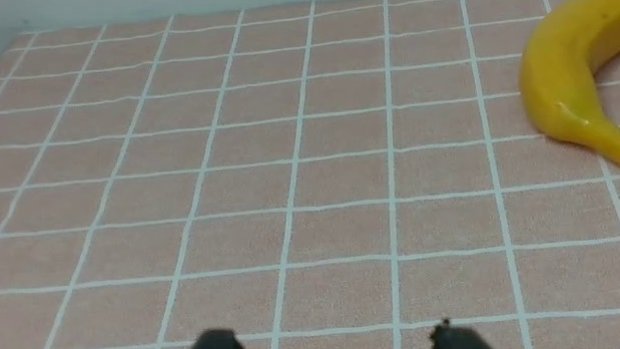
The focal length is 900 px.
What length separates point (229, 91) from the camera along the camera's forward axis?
48.8cm

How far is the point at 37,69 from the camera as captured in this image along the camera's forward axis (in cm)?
54.0

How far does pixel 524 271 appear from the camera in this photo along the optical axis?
346 mm

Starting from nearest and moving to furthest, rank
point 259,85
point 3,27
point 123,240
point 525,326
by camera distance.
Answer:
point 525,326 < point 123,240 < point 259,85 < point 3,27

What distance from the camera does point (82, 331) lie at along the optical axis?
1.152 ft

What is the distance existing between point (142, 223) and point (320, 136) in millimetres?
97

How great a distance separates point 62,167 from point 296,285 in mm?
156

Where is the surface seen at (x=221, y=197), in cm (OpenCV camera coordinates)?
(-4.0, 1.0, 41.2)

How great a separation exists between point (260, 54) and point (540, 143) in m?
0.18

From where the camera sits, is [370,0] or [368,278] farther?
[370,0]

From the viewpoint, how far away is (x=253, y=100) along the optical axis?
479 millimetres

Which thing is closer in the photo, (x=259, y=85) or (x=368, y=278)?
(x=368, y=278)

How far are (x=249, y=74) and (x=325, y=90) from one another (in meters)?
0.05

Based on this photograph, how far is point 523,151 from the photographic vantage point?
0.41m

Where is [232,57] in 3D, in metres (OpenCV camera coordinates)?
(-0.044, -0.067, 0.520)

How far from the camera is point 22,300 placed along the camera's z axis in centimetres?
37.1

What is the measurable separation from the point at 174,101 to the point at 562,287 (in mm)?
239

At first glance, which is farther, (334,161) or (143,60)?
(143,60)

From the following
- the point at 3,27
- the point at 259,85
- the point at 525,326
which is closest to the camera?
the point at 525,326

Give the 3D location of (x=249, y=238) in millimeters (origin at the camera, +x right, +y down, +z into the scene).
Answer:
(-26, 27, 385)

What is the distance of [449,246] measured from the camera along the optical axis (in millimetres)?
363

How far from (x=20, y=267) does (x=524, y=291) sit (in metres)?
0.21

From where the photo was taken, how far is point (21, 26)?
1.975ft
